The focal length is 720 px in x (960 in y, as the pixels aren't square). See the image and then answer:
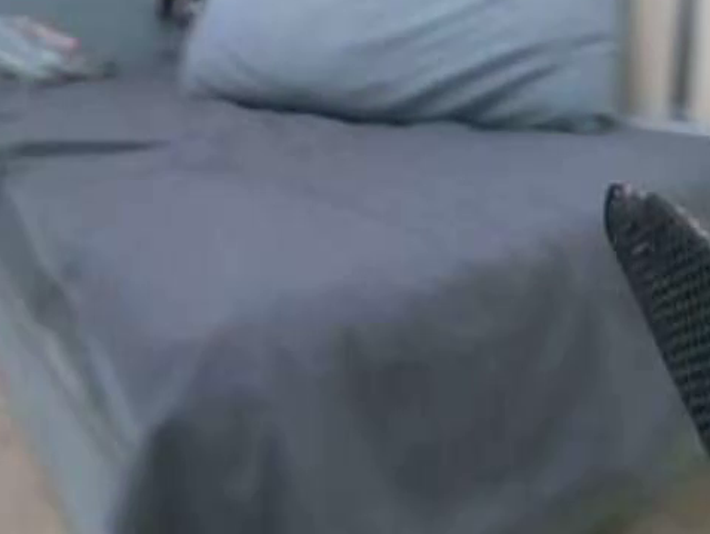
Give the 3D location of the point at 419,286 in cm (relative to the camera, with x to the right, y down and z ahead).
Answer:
(4.4, 1.0, 53.6)

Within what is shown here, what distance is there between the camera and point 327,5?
3.252 ft

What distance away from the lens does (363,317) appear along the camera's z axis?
50.0cm

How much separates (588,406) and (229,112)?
54.6 cm

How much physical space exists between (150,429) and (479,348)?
0.834 feet

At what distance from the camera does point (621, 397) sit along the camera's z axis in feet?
2.30

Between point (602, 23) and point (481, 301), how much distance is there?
0.48 metres

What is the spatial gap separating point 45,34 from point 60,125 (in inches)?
20.36

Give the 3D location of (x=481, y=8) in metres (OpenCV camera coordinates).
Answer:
(0.154, -0.241, 0.924)

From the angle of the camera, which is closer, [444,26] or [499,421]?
[499,421]

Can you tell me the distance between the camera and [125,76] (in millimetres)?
1295

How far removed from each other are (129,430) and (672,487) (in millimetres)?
674

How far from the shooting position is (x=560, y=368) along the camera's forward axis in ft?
2.08

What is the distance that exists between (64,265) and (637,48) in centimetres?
79.2

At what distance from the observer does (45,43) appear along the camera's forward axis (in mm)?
1283

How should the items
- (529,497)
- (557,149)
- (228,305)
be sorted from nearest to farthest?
(228,305)
(529,497)
(557,149)

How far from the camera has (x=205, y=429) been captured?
424 mm

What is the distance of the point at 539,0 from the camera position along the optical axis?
0.92 m

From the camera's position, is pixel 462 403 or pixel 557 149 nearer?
pixel 462 403

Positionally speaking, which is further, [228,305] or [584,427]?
[584,427]

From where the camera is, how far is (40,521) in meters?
0.75

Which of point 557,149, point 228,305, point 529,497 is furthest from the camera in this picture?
point 557,149

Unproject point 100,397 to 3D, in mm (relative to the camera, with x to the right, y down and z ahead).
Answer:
(-184, 72, 509)
